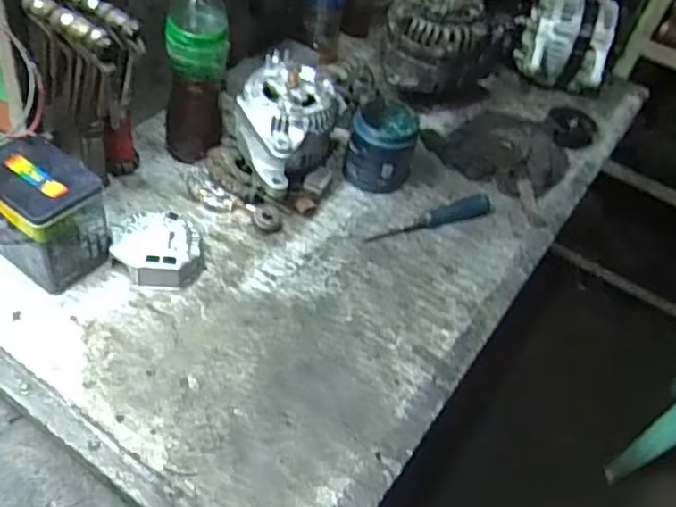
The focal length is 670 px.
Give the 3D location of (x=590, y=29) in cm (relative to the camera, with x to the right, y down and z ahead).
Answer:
(40.4, -35.9, 112.7)

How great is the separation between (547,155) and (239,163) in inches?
18.45

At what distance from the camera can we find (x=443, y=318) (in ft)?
2.750

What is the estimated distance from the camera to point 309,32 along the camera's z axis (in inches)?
44.35

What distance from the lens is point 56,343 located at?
714 mm

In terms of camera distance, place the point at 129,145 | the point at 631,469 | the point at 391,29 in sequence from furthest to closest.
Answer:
1. the point at 631,469
2. the point at 391,29
3. the point at 129,145

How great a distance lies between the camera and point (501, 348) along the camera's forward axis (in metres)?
1.727

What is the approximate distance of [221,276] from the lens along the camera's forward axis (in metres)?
0.819

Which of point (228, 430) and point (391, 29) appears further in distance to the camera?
point (391, 29)

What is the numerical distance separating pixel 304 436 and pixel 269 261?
247mm

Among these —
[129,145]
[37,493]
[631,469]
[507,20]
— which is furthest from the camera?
[631,469]

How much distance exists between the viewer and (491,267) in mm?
915

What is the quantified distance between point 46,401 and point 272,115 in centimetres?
43.3

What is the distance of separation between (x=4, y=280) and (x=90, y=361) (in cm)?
15.9

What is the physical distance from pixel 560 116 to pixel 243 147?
1.818 ft

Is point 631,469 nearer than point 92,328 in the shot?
No

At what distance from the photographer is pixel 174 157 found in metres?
0.944

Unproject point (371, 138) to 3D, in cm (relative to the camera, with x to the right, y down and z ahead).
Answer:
(4.4, -15.6, 92.4)

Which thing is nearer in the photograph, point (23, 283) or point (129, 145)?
point (23, 283)

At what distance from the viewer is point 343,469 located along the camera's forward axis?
67.9 centimetres

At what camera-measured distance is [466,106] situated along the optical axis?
1.148 meters

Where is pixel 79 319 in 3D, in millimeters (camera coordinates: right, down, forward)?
(-296, 75, 737)

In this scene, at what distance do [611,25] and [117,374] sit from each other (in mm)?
947
